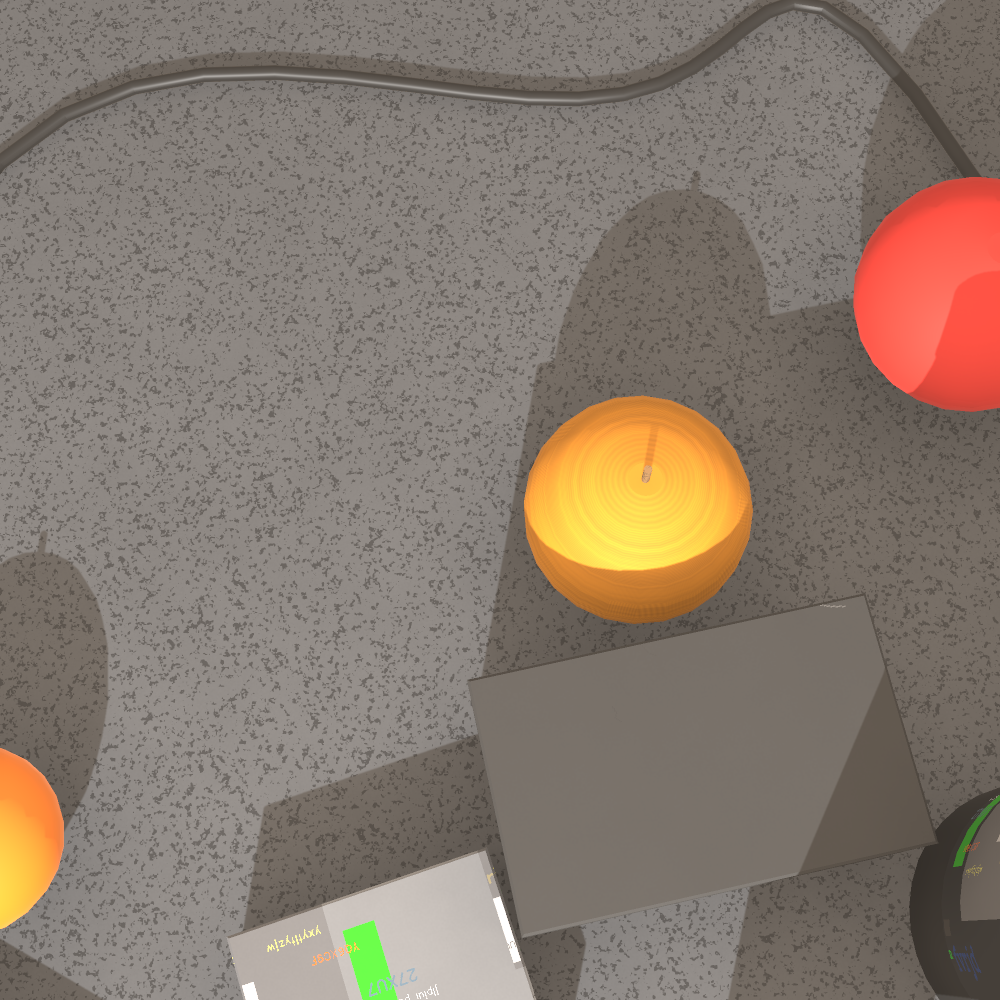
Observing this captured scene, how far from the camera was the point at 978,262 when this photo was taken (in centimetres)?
48.3

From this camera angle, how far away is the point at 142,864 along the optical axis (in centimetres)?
50.4

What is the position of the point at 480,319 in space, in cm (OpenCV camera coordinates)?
(-0.7, -6.6, 55.8)

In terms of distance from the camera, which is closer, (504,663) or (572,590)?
(572,590)

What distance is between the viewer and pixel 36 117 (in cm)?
58.3

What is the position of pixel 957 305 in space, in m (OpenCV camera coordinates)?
(0.146, -0.062, 0.484)

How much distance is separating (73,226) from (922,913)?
386 millimetres

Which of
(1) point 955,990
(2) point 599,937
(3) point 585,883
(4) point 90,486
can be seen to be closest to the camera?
(3) point 585,883

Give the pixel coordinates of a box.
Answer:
(697, 764)

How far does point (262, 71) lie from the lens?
1.908ft

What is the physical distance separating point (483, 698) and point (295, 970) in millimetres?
108

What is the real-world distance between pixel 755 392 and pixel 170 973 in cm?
28.3

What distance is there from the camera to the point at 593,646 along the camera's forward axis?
1.715 feet

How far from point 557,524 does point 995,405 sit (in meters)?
0.157

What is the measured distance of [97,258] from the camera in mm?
566

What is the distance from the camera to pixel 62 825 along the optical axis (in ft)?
1.587

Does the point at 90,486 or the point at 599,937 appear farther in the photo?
the point at 90,486

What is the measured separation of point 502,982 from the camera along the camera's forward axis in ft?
1.527
